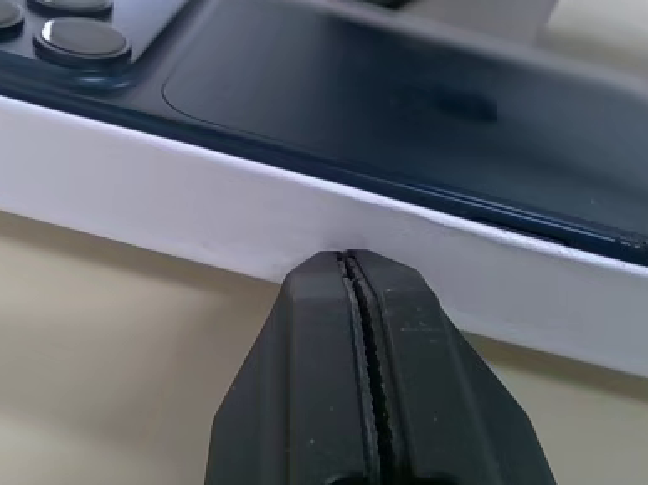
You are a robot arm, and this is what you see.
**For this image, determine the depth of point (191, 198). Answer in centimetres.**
Relative to the camera, point (191, 198) sits at a depth of 10 centimetres.

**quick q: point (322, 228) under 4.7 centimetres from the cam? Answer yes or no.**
No.

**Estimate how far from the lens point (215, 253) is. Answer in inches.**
Point (215, 253) lies at roughly 4 inches from the camera.

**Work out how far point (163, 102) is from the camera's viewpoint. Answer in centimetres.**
Relative to the camera, point (163, 102) sits at a depth of 10 centimetres.

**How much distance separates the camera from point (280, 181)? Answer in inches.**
From where the picture was taken, point (280, 181) is about 4 inches away.

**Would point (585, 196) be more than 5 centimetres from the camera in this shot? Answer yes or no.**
Yes.

